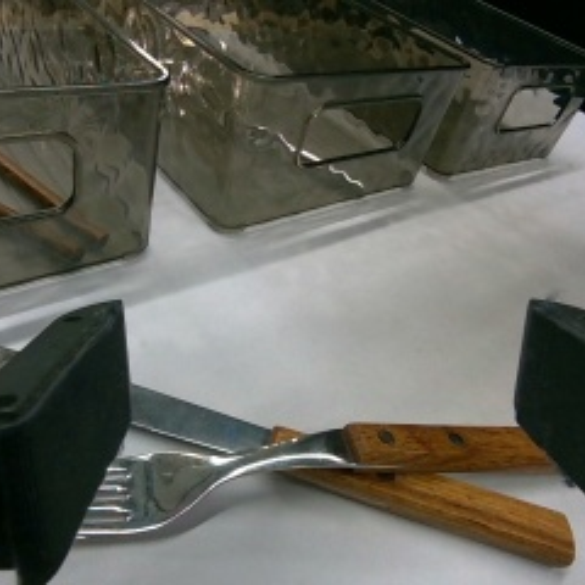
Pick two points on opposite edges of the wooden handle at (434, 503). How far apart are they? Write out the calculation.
Real span ≈ 1.4 cm
Opposite edges: (428, 522), (443, 478)
Span in pixels = sqrt((443 - 428)^2 + (522 - 478)^2) = 46 px
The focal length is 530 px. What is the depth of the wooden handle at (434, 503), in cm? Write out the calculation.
Depth = focal length * real span / span in pixels = 530 * 1.4 / 46 = 16.1 cm
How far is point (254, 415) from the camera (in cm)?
17.7
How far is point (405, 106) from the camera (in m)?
0.272
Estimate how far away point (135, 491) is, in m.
0.147
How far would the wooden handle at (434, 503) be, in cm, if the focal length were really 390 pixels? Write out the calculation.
Depth = focal length * real span / span in pixels = 390 * 1.4 / 46 = 11.9 cm
